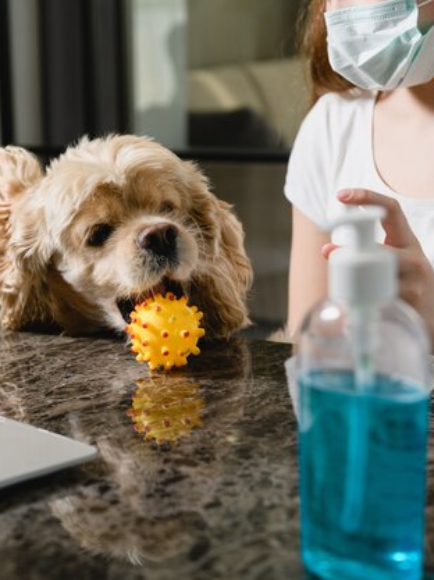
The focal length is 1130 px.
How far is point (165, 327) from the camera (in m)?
1.22
